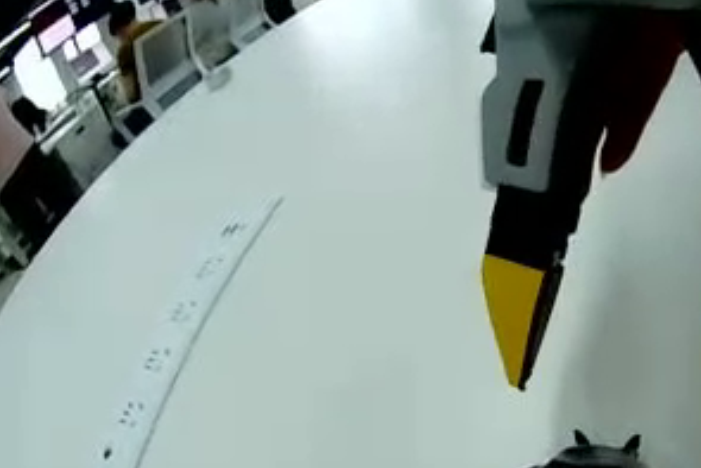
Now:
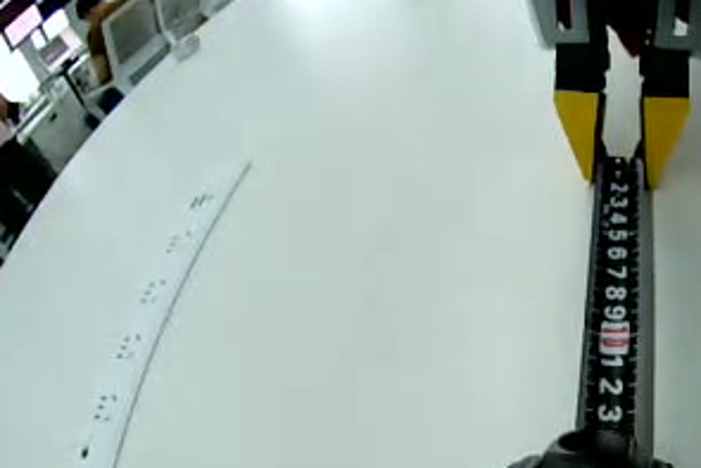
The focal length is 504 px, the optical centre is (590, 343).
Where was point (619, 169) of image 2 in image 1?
moved
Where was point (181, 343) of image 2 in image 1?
[209, 361]
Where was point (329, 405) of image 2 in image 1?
[352, 428]
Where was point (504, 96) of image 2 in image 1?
hidden
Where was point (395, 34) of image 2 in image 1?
[423, 82]
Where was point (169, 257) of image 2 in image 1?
[199, 280]
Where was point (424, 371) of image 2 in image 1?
[443, 403]
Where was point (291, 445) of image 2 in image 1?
[313, 463]
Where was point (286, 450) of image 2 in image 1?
[308, 467]
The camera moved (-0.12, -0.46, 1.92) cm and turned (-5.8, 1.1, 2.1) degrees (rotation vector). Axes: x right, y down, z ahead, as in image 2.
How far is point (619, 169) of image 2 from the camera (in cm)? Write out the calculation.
In image 1: it moved, so can't triangulate
Depth by eye: about 23.7 cm
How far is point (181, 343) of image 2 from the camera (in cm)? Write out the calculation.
In image 1: (209, 361)
Lens distortion: too large to triangulate
Depth by eye: about 22.6 cm
